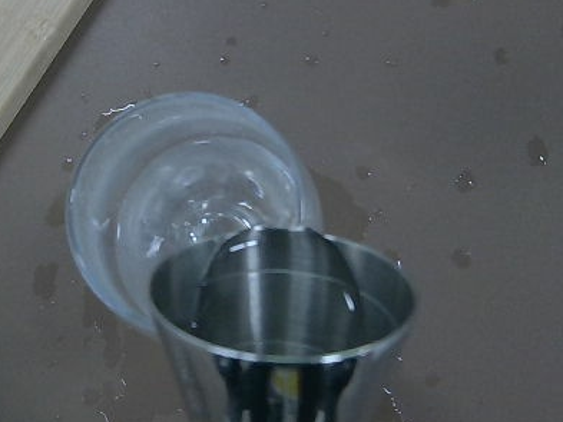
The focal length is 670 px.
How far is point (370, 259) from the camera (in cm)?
17.0
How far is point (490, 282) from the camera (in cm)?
34.6
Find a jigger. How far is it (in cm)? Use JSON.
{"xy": [284, 322], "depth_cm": 16.8}
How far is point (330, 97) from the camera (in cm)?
37.5
